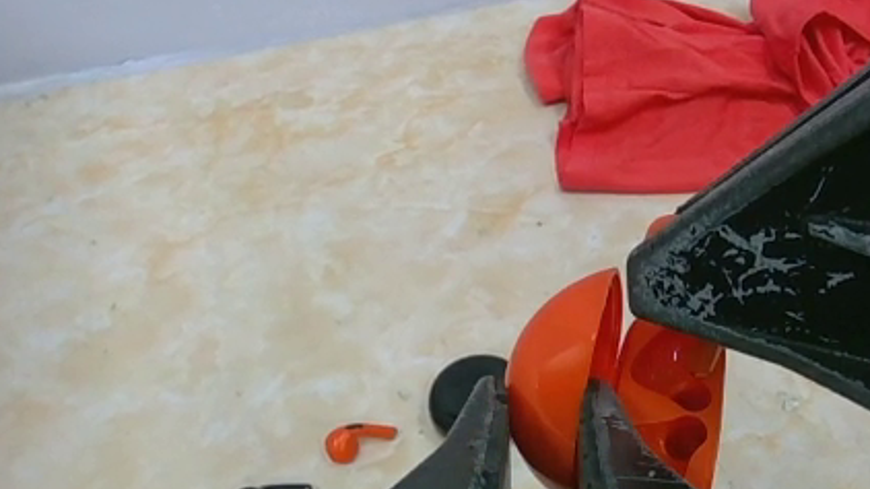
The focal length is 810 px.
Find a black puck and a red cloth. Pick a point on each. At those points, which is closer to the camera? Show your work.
Black puck: at (454, 384), depth ~ 38.0 cm
Red cloth: at (673, 89), depth ~ 52.9 cm
Depths: 38.0 < 52.9
Closer to the camera: black puck
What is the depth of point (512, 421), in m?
0.14
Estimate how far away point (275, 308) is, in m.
0.44
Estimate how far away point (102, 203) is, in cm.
50.1
